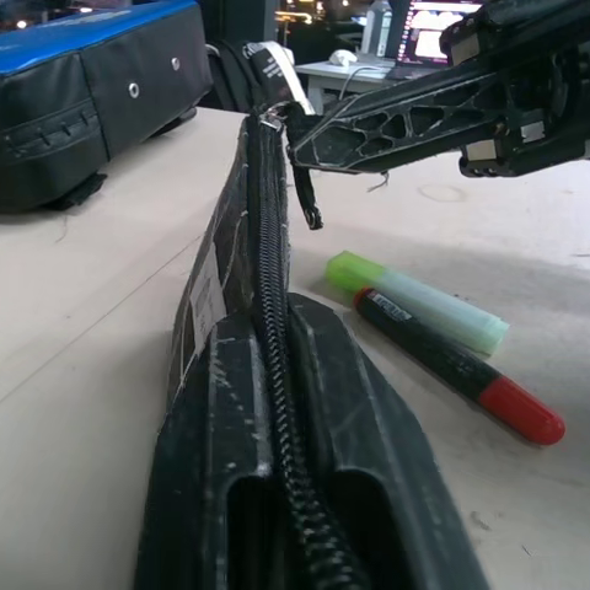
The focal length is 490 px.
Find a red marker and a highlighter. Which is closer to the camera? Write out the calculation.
Red marker: pixel (459, 368), depth ≈ 23.8 cm
Highlighter: pixel (420, 302), depth ≈ 28.4 cm
Compare the depths: 23.8 < 28.4
Closer: red marker
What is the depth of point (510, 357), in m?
0.261
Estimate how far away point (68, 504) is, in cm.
18.1
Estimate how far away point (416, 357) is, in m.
0.259
